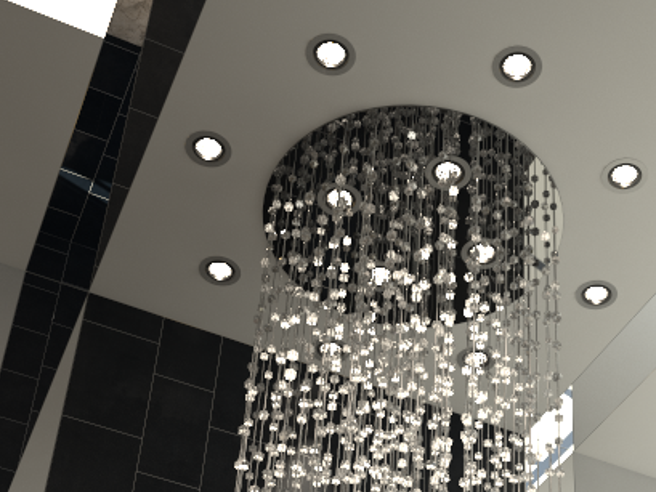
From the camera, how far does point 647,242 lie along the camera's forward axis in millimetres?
6148

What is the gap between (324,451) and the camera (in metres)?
6.59

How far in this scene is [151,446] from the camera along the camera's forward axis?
6226mm

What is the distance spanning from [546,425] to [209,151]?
2.33 m

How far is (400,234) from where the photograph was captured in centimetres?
623

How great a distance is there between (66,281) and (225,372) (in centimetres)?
84

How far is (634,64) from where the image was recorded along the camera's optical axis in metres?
5.50

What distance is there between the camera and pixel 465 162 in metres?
5.90

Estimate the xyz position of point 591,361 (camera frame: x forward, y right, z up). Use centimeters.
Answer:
(673, 128, -55)

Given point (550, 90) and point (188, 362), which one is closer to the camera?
point (550, 90)

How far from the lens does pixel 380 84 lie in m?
5.67

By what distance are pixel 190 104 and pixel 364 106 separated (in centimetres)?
70

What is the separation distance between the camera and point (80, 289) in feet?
22.3

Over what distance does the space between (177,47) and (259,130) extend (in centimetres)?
48

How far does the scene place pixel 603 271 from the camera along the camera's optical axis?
6292 mm

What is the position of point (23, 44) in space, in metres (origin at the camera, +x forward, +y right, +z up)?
(5.69, -1.16, 0.74)

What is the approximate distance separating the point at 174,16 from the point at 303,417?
161cm

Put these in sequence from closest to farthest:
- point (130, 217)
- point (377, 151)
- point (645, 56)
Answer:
1. point (645, 56)
2. point (377, 151)
3. point (130, 217)

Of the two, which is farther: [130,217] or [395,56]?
[130,217]

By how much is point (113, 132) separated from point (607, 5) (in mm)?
2045

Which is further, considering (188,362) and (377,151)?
(188,362)

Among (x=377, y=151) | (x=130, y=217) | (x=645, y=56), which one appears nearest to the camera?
(x=645, y=56)

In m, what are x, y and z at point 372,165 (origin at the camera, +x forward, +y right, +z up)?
(5.58, 0.18, 0.30)
